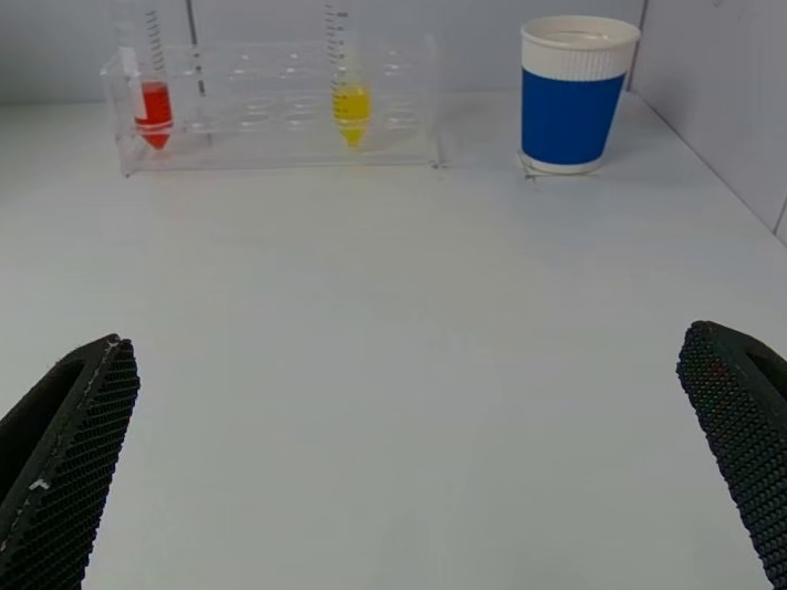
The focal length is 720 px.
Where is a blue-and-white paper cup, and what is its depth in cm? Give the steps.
Location: (581, 47)
Edges: (523, 95), (620, 95)
Size in the image = 620 − 523 = 97 px
Real size ≈ 6.2 cm
Depth = focal length × real size / size in the image = 720 × 6.2 / 97 = 46.0 cm
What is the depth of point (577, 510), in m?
0.271
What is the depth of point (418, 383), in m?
0.332
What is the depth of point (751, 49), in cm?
45.7
